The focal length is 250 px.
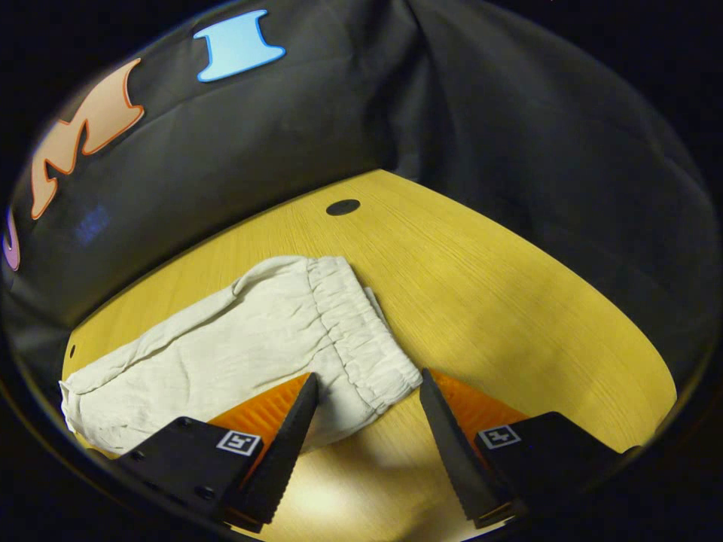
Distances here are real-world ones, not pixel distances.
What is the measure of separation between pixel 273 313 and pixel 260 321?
0.54 inches

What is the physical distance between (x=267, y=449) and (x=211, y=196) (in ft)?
1.49

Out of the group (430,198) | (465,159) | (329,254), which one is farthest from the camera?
(465,159)

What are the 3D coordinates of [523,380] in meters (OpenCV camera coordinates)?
(0.103, 0.079, 0.114)

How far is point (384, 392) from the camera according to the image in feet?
0.40

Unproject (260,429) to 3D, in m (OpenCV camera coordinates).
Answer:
(-0.042, 0.073, 0.072)

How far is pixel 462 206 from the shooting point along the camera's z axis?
0.942ft

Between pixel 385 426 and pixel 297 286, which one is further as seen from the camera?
pixel 297 286

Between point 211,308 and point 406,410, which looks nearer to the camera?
point 406,410

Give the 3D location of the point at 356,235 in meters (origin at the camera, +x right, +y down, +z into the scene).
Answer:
(-0.006, -0.048, 0.286)

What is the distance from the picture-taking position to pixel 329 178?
45.2 cm

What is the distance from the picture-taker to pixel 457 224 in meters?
0.26

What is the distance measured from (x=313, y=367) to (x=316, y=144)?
429 mm

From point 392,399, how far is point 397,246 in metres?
0.17

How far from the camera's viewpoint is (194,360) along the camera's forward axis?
0.522 feet

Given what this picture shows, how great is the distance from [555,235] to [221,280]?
68.0 centimetres

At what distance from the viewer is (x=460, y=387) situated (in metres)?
0.11

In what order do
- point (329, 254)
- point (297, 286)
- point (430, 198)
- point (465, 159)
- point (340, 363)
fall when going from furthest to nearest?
point (465, 159) → point (430, 198) → point (329, 254) → point (297, 286) → point (340, 363)

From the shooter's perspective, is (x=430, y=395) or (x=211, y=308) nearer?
(x=430, y=395)

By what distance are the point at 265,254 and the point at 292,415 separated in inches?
10.11

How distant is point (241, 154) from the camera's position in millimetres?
344

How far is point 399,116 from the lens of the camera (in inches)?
16.77

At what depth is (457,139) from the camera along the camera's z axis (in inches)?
19.05
